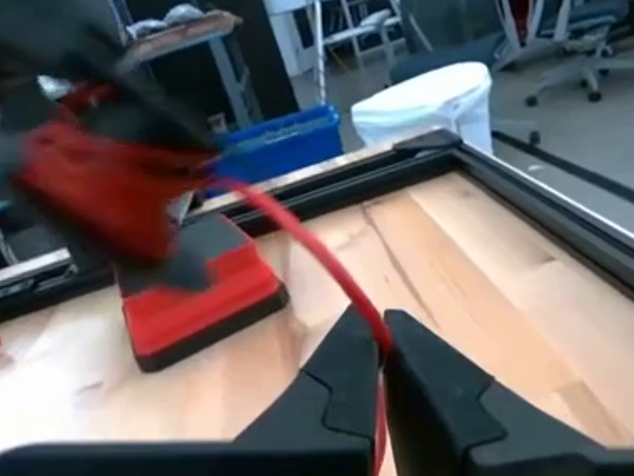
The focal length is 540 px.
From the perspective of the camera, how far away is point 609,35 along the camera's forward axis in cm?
319.1

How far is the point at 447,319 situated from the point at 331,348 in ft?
0.793

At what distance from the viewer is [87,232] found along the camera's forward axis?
11.8 cm

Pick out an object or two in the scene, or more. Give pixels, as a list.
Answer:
- thin red-orange cord (322, 253)

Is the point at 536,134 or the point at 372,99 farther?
the point at 536,134

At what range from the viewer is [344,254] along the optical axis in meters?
0.433

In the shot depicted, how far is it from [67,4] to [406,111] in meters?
1.472

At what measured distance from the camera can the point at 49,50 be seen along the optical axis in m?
0.105

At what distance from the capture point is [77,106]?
11.8 cm

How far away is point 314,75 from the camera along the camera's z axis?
4.614 meters

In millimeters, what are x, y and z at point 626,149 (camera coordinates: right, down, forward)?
(1316, -376, 2245)

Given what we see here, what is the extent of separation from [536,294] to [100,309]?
14.32 inches

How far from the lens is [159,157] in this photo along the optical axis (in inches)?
4.80

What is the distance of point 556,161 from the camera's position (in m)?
2.361

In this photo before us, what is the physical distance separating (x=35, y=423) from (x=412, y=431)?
0.346 m

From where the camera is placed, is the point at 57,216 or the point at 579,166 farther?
the point at 579,166

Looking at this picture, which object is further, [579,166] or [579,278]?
[579,166]

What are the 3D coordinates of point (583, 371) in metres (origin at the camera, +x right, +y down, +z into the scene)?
(0.123, 0.061, 0.245)
